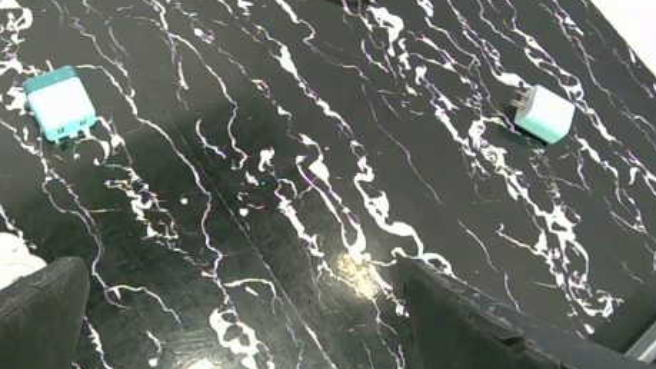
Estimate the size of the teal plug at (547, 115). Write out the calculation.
Physical size ~ 5.6 cm
Edges: (516, 100), (569, 127)
Size in pixels = sqrt((569 - 516)**2 + (127 - 100)**2) = 59 px
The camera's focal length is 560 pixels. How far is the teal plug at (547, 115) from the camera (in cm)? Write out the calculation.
Distance = focal length * physical size / size in pixels = 560 * 5.6 / 59 = 53.2 cm
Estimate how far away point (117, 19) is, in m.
0.487
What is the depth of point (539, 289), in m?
0.497
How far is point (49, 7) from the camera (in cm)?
47.6
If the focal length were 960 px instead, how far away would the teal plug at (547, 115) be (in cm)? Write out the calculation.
Distance = focal length * physical size / size in pixels = 960 * 5.6 / 59 = 91.1 cm
